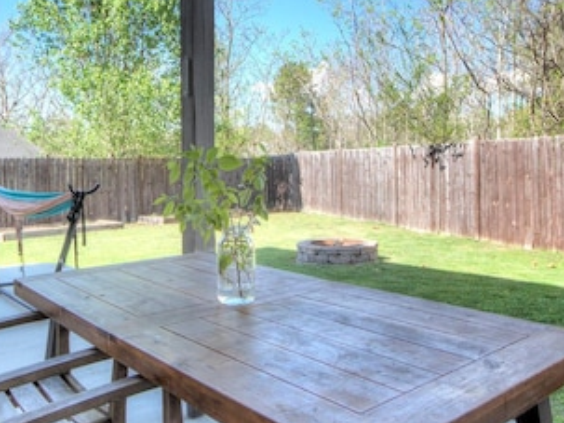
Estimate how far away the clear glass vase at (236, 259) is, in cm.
136.6
